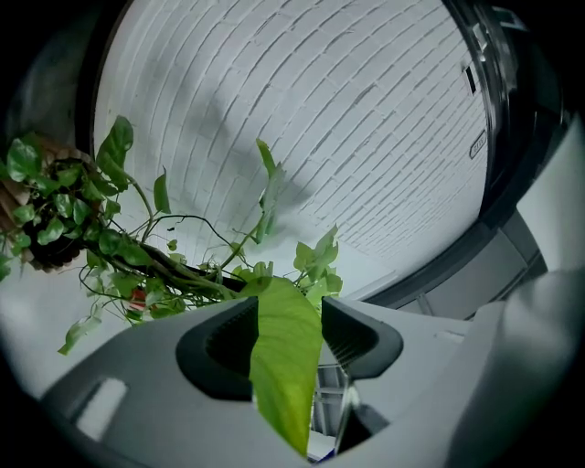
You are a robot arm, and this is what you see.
| farther from camera (pixel (393, 307) vs pixel (360, 314)) | pixel (393, 307) |
| pixel (341, 187) rearward offset from pixel (317, 286) | 4.9 inches |
| pixel (360, 314) distance from pixel (178, 162) | 25.6 inches |
| pixel (218, 166) distance from lens | 17.6 inches |
| pixel (178, 162) depth estimate | 15.7 inches |
| depth at pixel (339, 166) | 20.0 inches |
